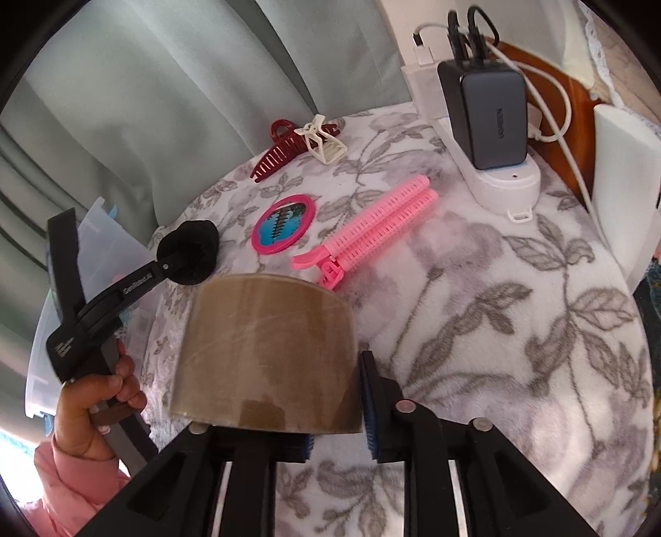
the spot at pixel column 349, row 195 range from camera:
20.9 cm.
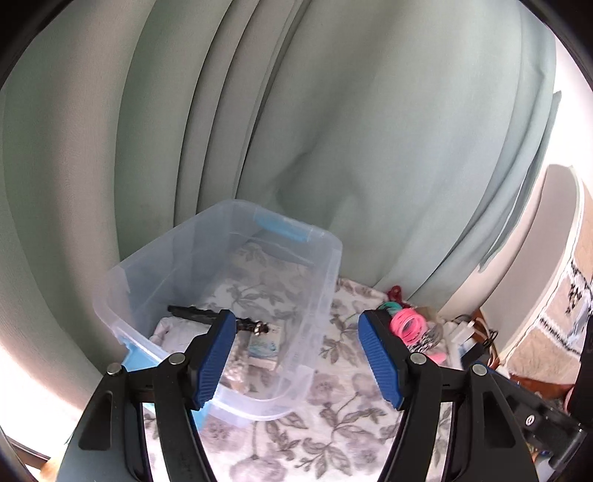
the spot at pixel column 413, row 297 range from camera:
53.3 cm.
